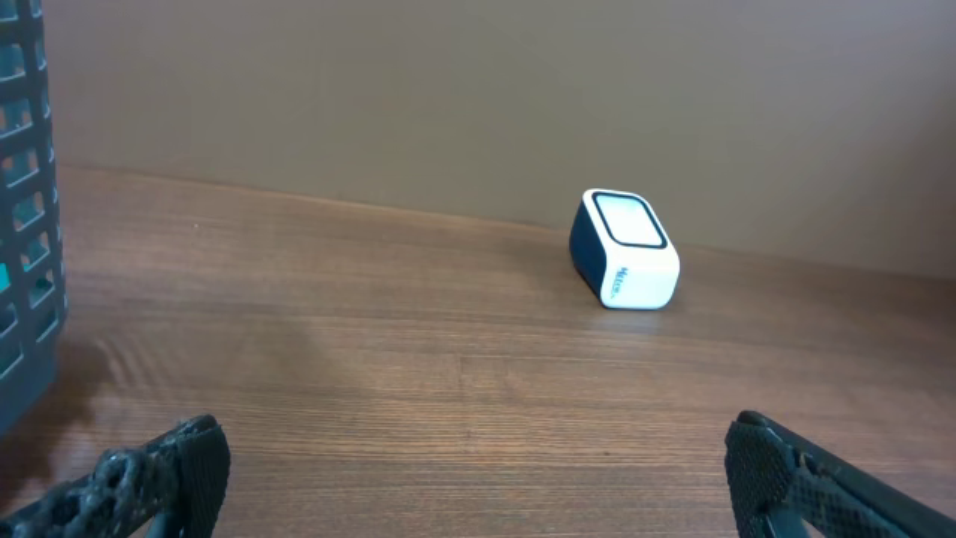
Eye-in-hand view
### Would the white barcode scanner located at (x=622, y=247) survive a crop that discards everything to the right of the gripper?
No.

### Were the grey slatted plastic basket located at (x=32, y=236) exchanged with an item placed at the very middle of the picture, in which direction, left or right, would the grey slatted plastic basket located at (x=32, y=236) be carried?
Right.

